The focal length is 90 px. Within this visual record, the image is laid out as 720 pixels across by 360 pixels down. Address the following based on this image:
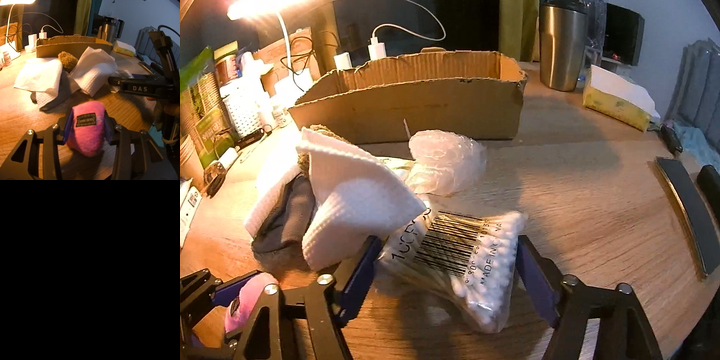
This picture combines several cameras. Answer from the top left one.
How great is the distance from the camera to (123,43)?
1.382 ft

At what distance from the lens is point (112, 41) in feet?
1.464

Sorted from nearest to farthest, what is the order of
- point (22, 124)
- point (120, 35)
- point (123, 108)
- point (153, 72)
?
point (22, 124), point (123, 108), point (153, 72), point (120, 35)

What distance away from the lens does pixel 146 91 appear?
9.9 cm

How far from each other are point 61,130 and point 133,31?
2258 millimetres

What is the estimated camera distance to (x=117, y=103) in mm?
167

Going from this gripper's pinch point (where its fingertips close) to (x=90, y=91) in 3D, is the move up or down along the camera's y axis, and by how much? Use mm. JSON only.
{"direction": "up", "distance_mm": 31}

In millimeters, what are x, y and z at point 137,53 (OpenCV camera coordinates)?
(1188, -885, 1721)

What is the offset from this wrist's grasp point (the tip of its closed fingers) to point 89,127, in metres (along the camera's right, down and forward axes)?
(0.005, 0.007, -0.042)

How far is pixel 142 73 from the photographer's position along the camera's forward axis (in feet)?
0.998

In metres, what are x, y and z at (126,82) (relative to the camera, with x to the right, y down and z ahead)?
(0.055, -0.011, 0.120)

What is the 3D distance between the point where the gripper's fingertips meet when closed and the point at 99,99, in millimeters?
46

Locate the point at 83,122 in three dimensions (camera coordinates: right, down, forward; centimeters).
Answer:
(-0.7, 3.7, 9.3)

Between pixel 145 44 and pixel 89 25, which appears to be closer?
pixel 89 25

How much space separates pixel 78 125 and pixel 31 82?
132mm

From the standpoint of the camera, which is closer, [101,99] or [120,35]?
[101,99]

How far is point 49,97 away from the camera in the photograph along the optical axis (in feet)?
0.413

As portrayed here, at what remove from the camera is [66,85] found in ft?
0.494

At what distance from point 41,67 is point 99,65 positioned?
131 mm

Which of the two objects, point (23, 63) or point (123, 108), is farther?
point (23, 63)

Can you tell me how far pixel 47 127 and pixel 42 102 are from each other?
0.141 ft

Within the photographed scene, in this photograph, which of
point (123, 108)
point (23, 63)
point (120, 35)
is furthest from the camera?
point (120, 35)

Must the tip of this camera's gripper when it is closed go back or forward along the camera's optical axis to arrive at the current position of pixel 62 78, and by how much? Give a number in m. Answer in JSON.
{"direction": "forward", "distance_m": 0.026}

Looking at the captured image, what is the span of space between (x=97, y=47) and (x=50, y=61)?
0.152 meters

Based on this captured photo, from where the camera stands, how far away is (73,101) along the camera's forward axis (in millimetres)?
152

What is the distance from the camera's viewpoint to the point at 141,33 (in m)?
1.387

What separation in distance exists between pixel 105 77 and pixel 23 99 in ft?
0.573
